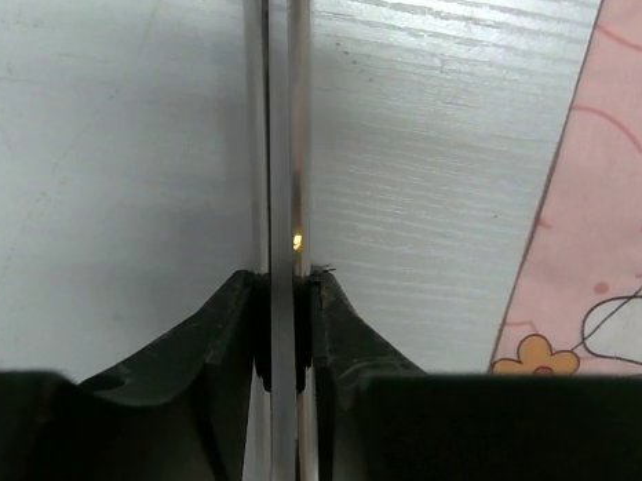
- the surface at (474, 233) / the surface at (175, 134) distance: 8 cm
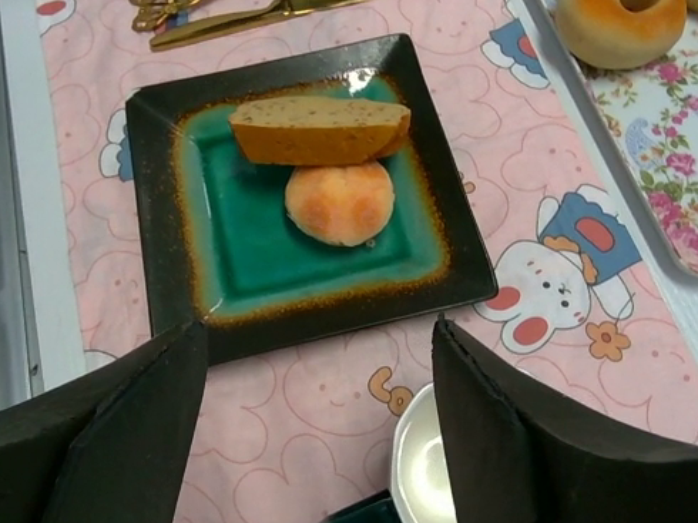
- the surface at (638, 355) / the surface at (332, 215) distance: 21 cm
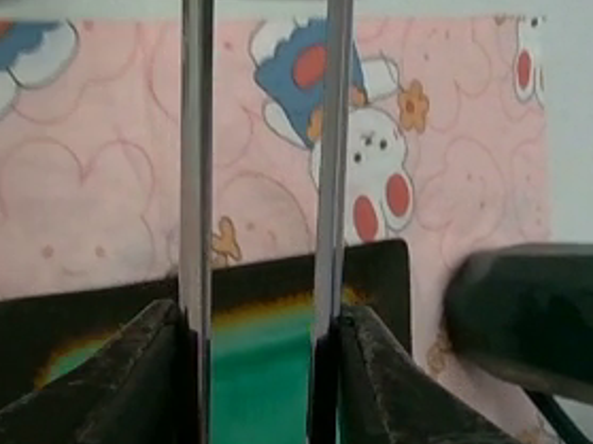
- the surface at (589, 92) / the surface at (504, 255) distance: 17 cm
